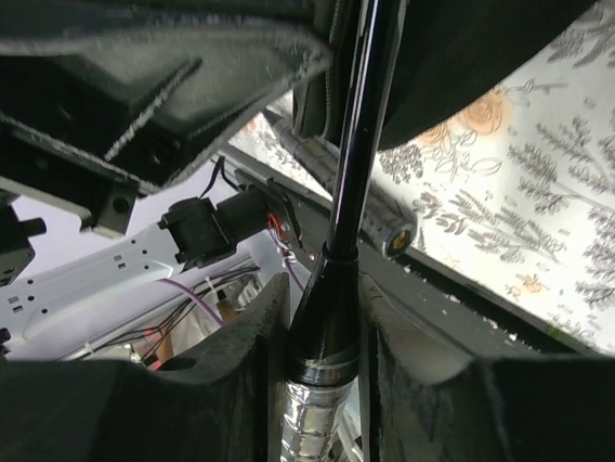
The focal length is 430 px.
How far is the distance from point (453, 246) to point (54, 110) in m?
0.22

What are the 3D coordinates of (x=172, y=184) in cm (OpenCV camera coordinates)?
(-4.7, -1.6, 15.0)

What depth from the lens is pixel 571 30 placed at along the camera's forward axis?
0.466 feet

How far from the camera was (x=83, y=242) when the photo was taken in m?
0.80

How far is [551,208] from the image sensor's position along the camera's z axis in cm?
18.4

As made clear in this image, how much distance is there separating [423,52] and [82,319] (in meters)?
0.91

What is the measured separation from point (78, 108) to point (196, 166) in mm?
39

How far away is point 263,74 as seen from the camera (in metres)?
0.12

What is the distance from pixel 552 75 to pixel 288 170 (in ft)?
1.11

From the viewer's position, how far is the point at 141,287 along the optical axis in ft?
2.90

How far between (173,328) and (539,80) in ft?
2.99

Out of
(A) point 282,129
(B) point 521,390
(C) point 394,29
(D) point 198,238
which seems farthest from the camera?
(D) point 198,238

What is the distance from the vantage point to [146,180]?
5.78 inches

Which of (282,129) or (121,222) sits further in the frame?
(282,129)

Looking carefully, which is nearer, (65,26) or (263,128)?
(65,26)

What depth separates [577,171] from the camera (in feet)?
0.54

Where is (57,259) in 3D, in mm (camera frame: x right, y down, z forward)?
(-452, 52, 783)

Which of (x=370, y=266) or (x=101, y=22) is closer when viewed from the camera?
(x=101, y=22)

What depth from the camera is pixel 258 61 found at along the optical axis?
11.3cm

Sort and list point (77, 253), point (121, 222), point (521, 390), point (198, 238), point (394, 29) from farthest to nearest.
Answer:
1. point (77, 253)
2. point (198, 238)
3. point (121, 222)
4. point (394, 29)
5. point (521, 390)

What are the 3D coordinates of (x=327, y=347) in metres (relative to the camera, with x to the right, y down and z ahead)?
(0.006, 0.033, 0.122)

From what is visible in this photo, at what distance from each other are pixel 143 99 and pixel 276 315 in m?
0.08

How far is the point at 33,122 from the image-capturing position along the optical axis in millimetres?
124
